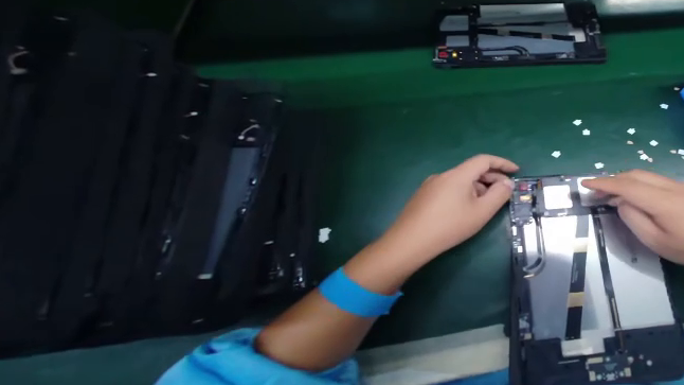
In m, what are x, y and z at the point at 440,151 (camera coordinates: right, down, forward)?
(0.093, -0.057, 0.409)

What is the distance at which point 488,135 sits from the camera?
0.391m

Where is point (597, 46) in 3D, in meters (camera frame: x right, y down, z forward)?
(0.299, -0.258, 0.350)

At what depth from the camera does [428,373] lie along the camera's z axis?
370mm

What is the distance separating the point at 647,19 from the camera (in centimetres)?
33.1

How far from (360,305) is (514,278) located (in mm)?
131

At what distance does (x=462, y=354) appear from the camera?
35.8 cm

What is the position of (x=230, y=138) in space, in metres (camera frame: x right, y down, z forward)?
(-0.084, -0.063, 0.381)

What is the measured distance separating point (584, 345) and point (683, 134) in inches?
12.80

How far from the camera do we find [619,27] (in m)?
0.350

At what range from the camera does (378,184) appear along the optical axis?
0.432 metres

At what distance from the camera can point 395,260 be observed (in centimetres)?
30.4

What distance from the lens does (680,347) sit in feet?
0.776

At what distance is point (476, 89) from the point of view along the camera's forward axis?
0.415 metres
